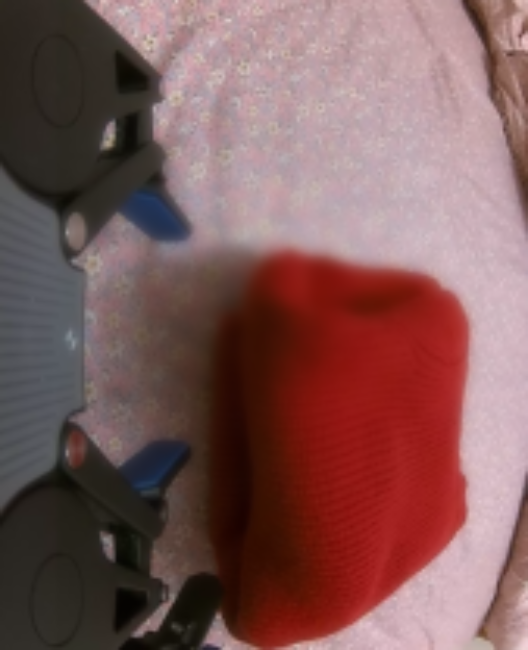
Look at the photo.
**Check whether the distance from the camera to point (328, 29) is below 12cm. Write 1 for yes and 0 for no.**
0

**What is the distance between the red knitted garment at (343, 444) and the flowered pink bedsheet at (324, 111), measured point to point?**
23.6cm

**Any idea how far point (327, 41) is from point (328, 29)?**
1.6cm

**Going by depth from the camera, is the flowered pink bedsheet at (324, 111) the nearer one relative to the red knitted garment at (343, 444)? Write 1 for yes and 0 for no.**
0

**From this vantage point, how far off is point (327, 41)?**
24.9cm

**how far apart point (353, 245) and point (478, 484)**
39.3cm

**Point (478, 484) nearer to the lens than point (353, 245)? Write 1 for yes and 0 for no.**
0

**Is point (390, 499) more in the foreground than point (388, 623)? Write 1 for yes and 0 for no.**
1

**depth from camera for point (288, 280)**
14.8cm

